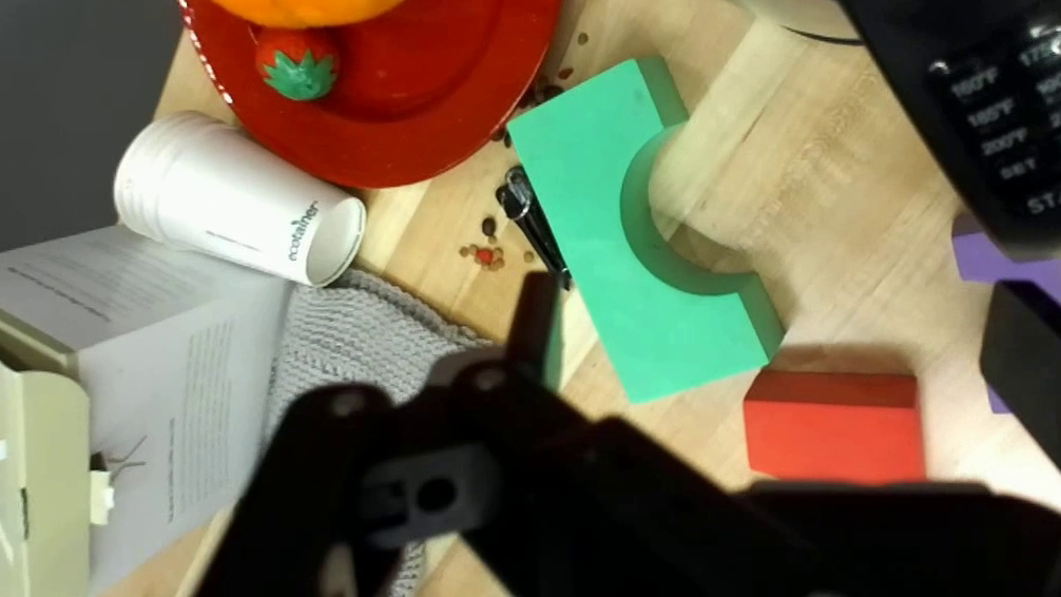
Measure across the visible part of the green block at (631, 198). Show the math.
Physical size ≈ 15.1 cm
Edge pixels: (581, 85), (712, 380)
Size in pixels = √((712 - 581)² + (380 - 85)²) = 323 px
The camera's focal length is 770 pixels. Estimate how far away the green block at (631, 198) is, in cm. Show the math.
Depth = focal length × physical size / size in pixels = 770 × 15.1 / 323 = 36.0 cm
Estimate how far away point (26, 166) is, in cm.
218.7
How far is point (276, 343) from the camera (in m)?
0.49
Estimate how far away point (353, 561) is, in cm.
8.1
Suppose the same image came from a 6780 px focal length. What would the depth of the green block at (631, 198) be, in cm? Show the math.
Depth = focal length × physical size / size in pixels = 6780 × 15.1 / 323 = 317.0 cm
